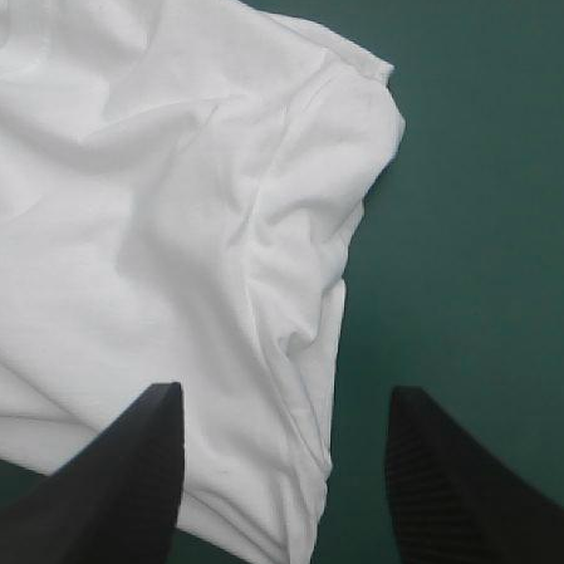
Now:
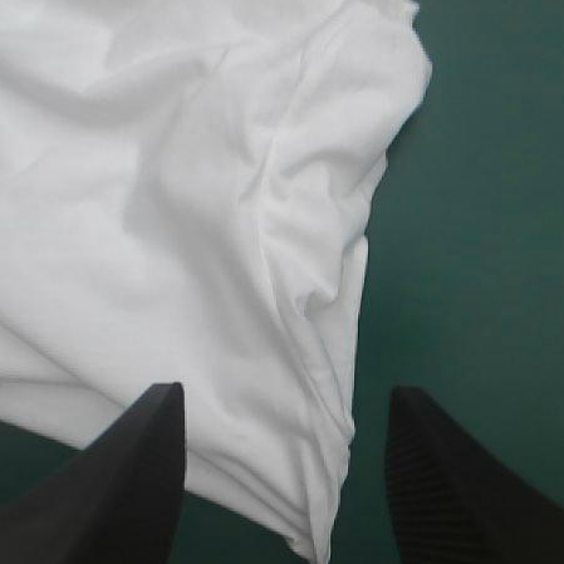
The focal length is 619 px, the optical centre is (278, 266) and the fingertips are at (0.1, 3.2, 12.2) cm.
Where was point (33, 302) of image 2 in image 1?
[31, 340]
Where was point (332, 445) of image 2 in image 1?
[310, 479]
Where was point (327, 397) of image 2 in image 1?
[306, 433]
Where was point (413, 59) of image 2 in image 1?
[387, 116]
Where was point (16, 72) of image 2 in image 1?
[18, 120]
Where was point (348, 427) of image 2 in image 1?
[325, 462]
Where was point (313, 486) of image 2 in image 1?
[292, 519]
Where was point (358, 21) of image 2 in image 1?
[337, 81]
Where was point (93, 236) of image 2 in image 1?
[88, 277]
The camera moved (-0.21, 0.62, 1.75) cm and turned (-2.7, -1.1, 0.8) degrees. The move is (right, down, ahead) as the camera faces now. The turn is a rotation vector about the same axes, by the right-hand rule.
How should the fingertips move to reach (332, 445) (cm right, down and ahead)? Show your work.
Match in image 1: (310, 479)
Lens distortion: small
Corrected for the turn = (310, 479) rotated by (2.7, 1.1, -0.8) degrees = (324, 447)
Disparity in x = 324 - 332 = -8 px, too small to triangulate
Depth by eye ≈ 28.2 cm
Right of the camera = (x - centre x) * depth / focal length = (332 - 278) * 28.2 / 619 = 2.5 cm
Down from the camera = (y - centre y) * depth / focal length = (445 - 266) * 28.2 / 619 = 8.2 cm
From the fingertips = (right, down, depth) - fingertips = (2.5, 8.2, 28.2) - (0.1, 3.2, 12.2) = (2.4, 5.0, 16.0) cm
Would closing now pinch that exact spot? no
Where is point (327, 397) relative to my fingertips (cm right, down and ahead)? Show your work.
Match in image 1: (306, 433)
Lens distortion: small
Corrected for the turn = (306, 433) rotated by (2.7, 1.1, -0.8) degrees = (320, 402)
Disparity in x = 320 - 327 = -7 px, too small to triangulate
Depth by eye ≈ 28.5 cm
Right of the camera = (x - centre x) * depth / focal length = (327 - 278) * 28.5 / 619 = 2.3 cm
Down from the camera = (y - centre y) * depth / focal length = (397 - 266) * 28.5 / 619 = 6.0 cm
From the fingertips = (right, down, depth) - fingertips = (2.3, 6.0, 28.5) - (0.1, 3.2, 12.2) = (2.2, 2.8, 16.3) cm
Would closing now pinch that exact spot? no
